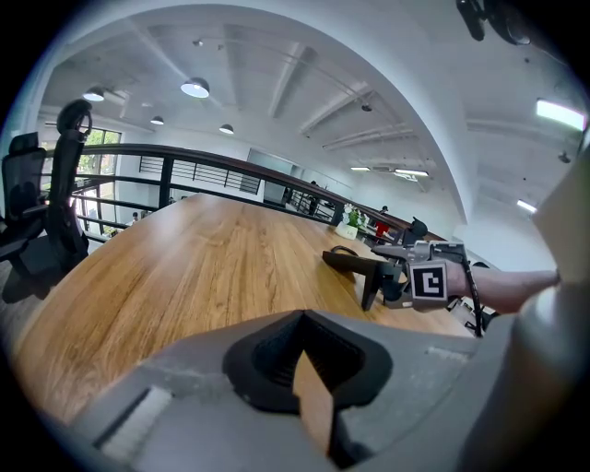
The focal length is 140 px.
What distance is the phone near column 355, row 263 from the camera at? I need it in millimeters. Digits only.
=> 324
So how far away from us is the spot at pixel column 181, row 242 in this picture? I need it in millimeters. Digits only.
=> 256
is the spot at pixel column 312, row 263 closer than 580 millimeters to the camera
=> yes
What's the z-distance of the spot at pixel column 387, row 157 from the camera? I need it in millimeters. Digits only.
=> 3835
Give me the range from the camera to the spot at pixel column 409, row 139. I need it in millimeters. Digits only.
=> 2549
